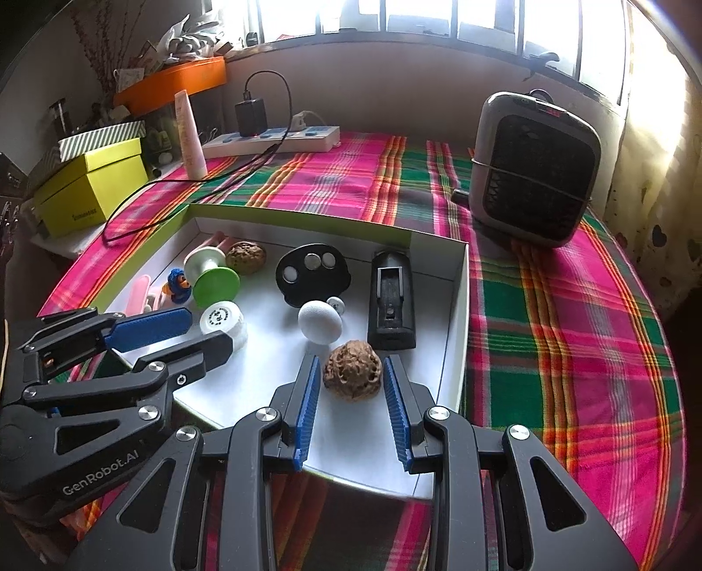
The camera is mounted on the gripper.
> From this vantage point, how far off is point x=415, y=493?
~9.6 centimetres
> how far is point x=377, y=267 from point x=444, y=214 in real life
~12.5 centimetres
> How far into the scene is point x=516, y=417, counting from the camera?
~11.7 centimetres
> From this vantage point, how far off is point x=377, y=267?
~16.5 centimetres
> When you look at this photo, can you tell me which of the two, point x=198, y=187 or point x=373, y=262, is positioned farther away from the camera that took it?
point x=198, y=187
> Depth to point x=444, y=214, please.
~24.4 centimetres
